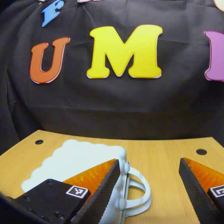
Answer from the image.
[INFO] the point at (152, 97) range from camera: 20 in
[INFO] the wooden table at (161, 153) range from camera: 19 in
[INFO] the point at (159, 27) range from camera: 16 in
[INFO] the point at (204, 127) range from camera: 19 in
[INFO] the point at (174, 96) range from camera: 19 in
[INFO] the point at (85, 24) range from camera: 19 in
